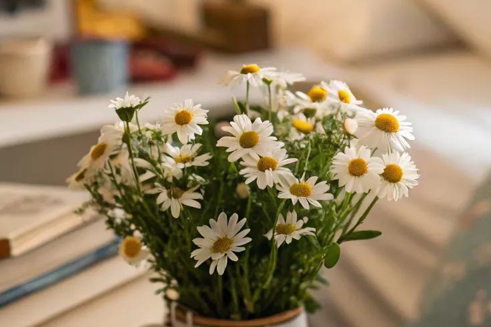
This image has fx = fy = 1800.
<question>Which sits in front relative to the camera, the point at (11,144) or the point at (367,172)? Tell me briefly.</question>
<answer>The point at (367,172) is nearer.</answer>
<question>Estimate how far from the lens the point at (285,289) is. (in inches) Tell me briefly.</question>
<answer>34.3 in.</answer>
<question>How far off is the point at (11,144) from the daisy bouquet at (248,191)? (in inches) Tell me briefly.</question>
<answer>The distance is about 16.0 in.</answer>
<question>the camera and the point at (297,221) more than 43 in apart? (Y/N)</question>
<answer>N</answer>
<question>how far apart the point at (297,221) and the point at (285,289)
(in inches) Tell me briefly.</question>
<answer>Roughly 2.4 in.</answer>
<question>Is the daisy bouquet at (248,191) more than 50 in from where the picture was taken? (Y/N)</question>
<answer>N</answer>
